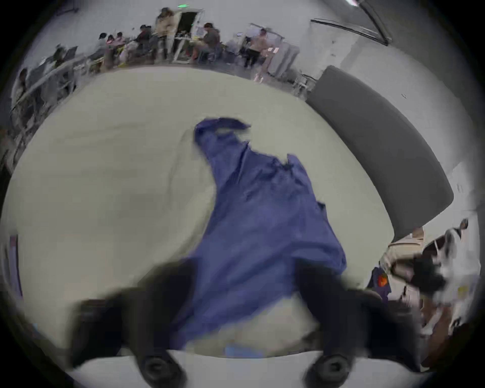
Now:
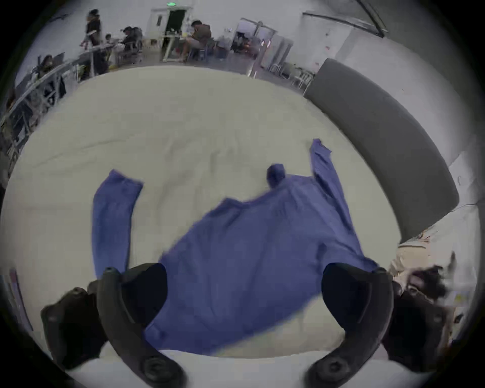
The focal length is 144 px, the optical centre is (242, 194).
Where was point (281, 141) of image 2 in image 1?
[277, 136]
